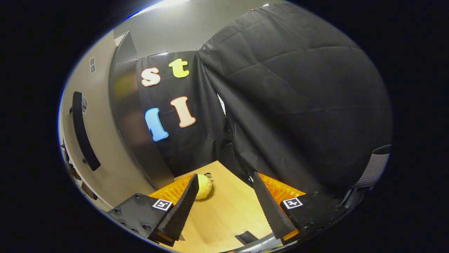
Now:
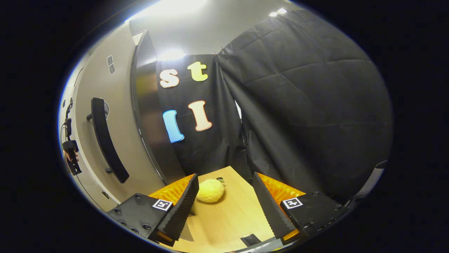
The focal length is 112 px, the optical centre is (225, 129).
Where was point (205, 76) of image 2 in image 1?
[187, 72]
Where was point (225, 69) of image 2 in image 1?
[206, 64]
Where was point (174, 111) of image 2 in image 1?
[157, 109]
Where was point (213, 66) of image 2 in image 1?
[194, 62]
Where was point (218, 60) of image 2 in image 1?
[199, 55]
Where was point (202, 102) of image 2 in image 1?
[185, 98]
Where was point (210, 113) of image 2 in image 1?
[193, 109]
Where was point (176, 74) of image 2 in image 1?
[157, 72]
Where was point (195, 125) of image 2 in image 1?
[179, 121]
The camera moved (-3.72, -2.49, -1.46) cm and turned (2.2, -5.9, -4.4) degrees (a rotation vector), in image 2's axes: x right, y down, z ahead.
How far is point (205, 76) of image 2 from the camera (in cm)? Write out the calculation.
In image 1: (187, 72)
Lens distortion: too large to triangulate
Depth ≈ 111.3 cm
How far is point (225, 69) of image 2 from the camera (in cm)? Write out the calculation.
In image 1: (206, 64)
Lens distortion: too large to triangulate
Depth ≈ 105.1 cm
